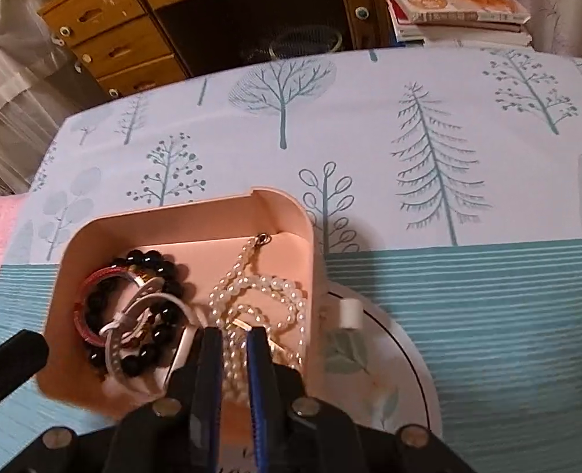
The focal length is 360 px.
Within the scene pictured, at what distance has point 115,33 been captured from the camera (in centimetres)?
81.2

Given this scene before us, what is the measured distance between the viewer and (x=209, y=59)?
3.376ft

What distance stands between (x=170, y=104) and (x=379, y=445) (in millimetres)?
349

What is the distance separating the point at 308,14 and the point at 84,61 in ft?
2.413

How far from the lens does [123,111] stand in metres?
0.353

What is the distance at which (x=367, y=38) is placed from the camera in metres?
0.812

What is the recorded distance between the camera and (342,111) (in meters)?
0.269

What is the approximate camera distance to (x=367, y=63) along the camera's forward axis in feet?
0.952

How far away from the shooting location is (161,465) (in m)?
0.058

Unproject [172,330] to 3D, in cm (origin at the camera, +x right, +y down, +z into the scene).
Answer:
(-7.3, 5.9, 20.7)

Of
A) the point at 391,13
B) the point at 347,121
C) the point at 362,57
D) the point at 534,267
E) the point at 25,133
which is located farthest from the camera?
the point at 25,133

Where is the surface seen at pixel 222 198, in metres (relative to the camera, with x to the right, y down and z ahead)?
(-0.038, -0.021, 0.197)

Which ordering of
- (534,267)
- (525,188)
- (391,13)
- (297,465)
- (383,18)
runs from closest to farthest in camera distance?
1. (297,465)
2. (534,267)
3. (525,188)
4. (391,13)
5. (383,18)

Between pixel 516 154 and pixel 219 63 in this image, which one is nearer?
pixel 516 154

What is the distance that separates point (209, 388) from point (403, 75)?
285 mm

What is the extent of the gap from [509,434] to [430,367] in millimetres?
64

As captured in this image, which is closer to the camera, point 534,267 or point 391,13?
point 534,267

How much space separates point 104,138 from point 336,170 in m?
0.258

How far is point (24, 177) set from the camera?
126.6 cm

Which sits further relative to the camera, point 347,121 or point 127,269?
point 347,121

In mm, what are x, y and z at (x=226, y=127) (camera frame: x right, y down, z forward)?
(-53, -94, 292)

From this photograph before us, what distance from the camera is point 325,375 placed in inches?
7.24

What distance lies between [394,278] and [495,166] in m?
0.112
